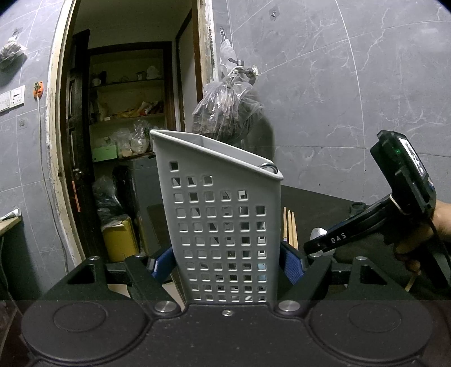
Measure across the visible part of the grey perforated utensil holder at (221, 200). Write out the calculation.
Actual span ~ 7.1 cm
Opposite edges: (165, 215), (280, 220)
Span in the image = sqrt((280 - 165)**2 + (220 - 215)**2) = 115 px
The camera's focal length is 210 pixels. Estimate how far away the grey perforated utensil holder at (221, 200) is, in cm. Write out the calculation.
Distance = focal length * actual span / span in the image = 210 * 7.1 / 115 = 13.0 cm
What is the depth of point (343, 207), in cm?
46.0
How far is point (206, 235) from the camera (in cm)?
13.0
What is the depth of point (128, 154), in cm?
186.2
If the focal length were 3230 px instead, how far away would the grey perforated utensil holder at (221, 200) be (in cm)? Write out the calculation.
Distance = focal length * actual span / span in the image = 3230 * 7.1 / 115 = 199.4 cm
